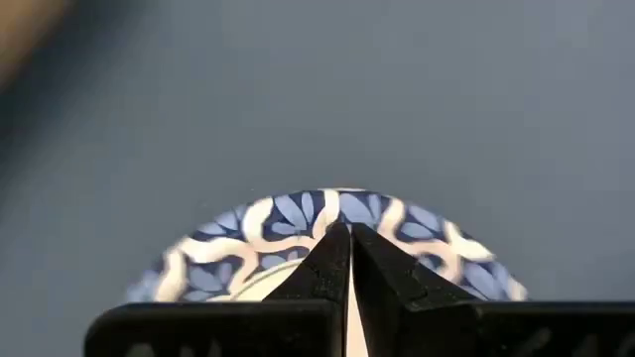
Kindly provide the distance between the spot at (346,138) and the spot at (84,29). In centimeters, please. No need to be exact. Roughly 14 centimeters.
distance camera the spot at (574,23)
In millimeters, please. Roughly 224 millimeters.
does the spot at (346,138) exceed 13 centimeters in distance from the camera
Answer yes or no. Yes.
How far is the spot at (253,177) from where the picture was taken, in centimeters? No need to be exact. Roughly 16 centimeters.
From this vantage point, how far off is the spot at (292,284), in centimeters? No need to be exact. Roughly 6 centimeters.
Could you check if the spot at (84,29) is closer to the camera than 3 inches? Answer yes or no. No.
